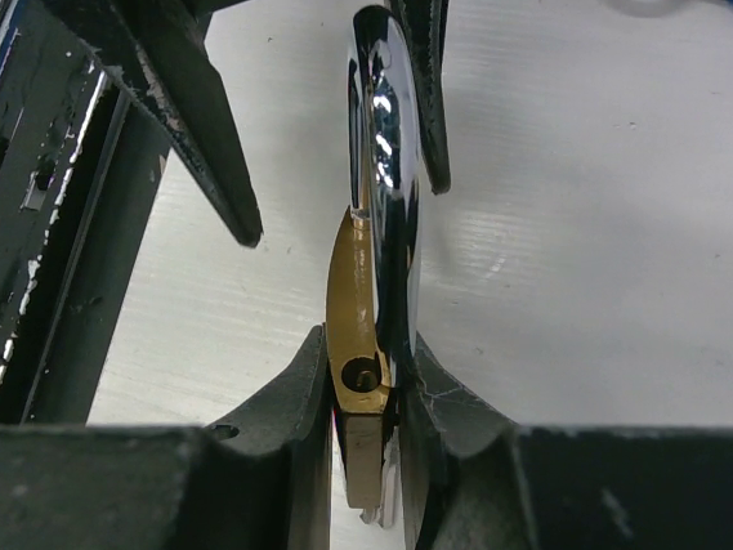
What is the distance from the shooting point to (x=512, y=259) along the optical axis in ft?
0.63

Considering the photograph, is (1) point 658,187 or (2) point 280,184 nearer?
(1) point 658,187

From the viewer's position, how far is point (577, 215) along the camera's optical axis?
0.19 meters

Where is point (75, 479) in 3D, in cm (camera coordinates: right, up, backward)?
(-1.9, -1.3, -3.3)

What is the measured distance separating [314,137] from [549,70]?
0.10m

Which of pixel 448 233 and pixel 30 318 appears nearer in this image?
pixel 448 233

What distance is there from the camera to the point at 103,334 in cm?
23.6

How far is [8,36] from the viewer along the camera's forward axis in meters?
0.25

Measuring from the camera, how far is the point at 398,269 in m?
0.09

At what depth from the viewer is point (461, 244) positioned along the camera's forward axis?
0.641ft

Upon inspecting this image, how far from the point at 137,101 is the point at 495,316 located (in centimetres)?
13.6

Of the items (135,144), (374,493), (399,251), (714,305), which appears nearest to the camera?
(399,251)

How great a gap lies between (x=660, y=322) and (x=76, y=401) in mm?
249

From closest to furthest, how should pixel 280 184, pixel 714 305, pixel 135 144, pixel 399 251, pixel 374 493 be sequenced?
pixel 399 251
pixel 374 493
pixel 714 305
pixel 280 184
pixel 135 144

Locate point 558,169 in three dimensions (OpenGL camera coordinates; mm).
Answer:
(75, 41, -194)

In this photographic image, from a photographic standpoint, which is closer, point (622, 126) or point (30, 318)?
point (622, 126)

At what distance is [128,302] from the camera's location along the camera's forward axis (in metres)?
0.22

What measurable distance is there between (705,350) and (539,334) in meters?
0.06

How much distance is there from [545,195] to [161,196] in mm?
164

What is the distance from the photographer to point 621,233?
0.18 m

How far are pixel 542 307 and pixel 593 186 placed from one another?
0.05 m

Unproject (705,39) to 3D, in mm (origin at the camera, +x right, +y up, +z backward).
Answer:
(132, 92, -193)

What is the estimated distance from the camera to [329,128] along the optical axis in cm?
21.6
